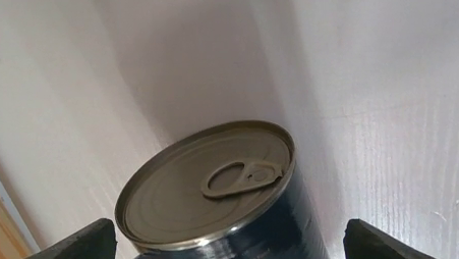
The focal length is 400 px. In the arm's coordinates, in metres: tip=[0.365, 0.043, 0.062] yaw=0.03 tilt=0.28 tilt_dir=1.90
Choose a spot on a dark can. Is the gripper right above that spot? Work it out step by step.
Dark can: at (216, 214)
Going straight down, the gripper lands at: (229, 226)
Gap right in the picture ≈ -0.004 m
Gap up in the picture ≈ 0.009 m
Picture right, in the arm's axes = (cos(yaw), sin(yaw)) = (cos(0.03), sin(0.03)) = (1.000, 0.030)
Picture up, in the arm's axes = (-sin(yaw), cos(yaw)) = (-0.030, 1.000)
Move = gap right × picture right + gap up × picture up = -0.004 × (1.000, 0.030) + 0.009 × (-0.030, 1.000) = (-0.004, 0.009) m
New position = tip + move = (0.365, 0.043) + (-0.004, 0.009) = (0.361, 0.052) m
Distance to move = √((-0.004)² + 0.009²) = 0.010 m
Lined up (within 0.02 m)? 0.010 < 0.02, so yes
